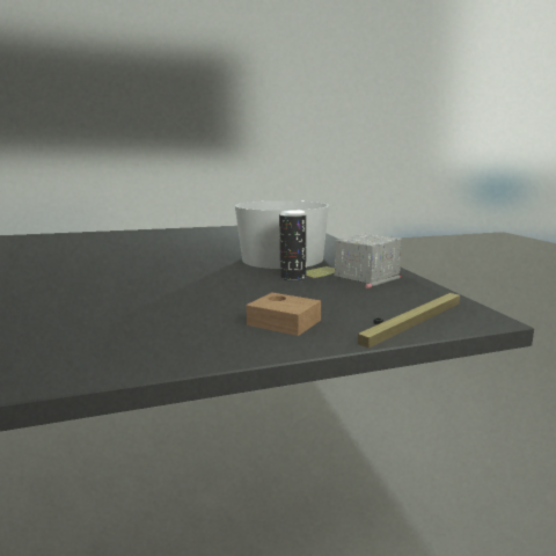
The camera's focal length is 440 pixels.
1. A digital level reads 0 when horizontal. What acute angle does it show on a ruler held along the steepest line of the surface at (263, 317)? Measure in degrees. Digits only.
90
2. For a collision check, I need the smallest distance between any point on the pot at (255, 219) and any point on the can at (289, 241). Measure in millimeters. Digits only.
43
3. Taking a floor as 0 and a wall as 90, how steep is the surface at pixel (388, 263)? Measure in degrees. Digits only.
90
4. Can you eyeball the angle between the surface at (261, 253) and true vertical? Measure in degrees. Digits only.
6
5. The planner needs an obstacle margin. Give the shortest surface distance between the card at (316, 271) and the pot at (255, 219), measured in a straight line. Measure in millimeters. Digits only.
29
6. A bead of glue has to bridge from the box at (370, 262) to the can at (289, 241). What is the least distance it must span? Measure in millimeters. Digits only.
59
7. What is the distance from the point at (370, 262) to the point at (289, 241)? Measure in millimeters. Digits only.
161
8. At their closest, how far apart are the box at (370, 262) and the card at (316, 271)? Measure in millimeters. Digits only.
11
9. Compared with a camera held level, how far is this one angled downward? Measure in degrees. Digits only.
15
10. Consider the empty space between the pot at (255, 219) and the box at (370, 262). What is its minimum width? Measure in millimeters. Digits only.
88
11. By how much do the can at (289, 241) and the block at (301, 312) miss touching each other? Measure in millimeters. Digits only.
177
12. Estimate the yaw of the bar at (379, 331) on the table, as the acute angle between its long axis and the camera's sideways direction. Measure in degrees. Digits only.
42
